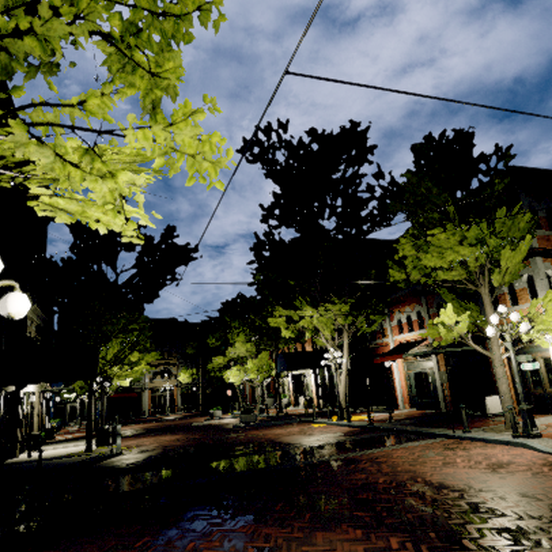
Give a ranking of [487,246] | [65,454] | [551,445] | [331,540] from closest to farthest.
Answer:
[331,540]
[551,445]
[487,246]
[65,454]

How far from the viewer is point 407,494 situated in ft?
27.0

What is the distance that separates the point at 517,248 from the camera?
46.4 feet

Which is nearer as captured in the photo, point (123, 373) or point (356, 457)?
point (356, 457)

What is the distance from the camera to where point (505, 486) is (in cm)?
814

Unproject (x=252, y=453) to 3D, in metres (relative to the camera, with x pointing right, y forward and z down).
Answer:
(-0.81, 15.31, 6.15)

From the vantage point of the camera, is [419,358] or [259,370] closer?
[419,358]

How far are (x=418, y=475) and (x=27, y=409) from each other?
70.5 ft

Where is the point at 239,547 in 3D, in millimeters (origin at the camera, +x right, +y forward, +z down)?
(-515, 6425, 3924)

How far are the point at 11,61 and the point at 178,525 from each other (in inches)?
324

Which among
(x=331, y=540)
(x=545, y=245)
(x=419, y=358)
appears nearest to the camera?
(x=331, y=540)

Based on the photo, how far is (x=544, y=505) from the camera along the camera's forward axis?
688cm

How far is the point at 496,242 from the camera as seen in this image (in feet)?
44.5

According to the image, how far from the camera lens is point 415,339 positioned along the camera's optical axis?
81.4 ft

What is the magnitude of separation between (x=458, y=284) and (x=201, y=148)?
15.1 meters

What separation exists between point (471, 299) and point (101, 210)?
21280 mm

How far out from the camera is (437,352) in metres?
20.7

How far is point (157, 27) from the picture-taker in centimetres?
146

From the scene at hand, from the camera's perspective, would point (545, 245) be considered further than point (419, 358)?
No

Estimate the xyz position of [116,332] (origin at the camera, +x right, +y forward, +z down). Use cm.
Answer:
(-795, 2194, 279)

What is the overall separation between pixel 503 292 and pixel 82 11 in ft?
65.5

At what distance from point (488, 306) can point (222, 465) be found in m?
10.2

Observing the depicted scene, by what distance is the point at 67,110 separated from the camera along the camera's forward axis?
1.46 m
